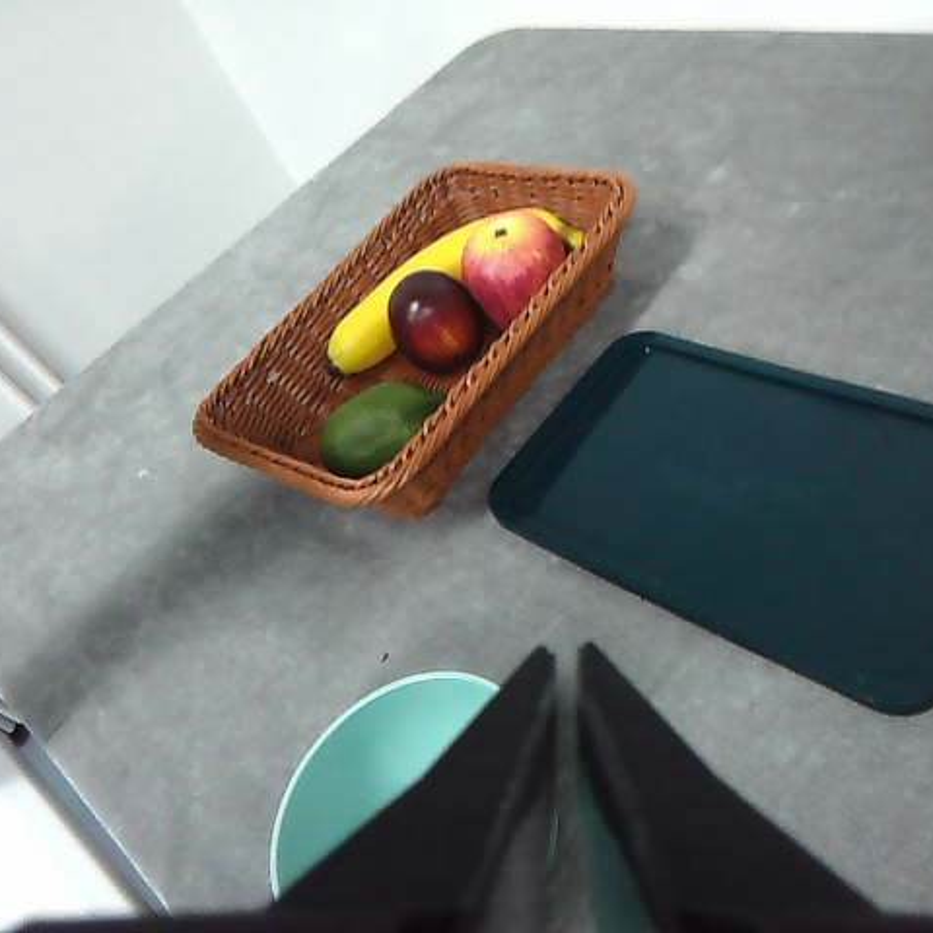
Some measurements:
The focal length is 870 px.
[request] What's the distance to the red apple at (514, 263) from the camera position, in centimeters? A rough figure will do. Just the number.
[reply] 55
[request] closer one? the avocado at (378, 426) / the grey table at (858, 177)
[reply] avocado
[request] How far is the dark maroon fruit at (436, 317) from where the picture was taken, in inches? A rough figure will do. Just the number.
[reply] 22
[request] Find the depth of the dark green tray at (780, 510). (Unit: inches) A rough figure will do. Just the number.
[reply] 18
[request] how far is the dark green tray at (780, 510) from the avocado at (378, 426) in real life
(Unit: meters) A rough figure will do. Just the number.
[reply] 0.23
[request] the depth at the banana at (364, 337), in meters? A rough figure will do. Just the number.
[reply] 0.59
